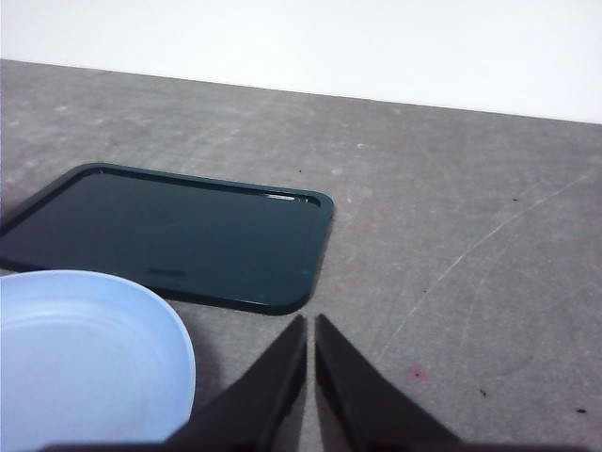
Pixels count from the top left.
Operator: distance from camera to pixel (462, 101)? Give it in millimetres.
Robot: 684
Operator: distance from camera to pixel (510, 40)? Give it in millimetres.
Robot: 626
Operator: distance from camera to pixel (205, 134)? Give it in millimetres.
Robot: 552
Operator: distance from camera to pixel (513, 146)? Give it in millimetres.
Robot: 566
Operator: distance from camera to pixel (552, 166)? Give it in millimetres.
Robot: 518
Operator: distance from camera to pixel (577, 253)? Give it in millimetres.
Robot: 365
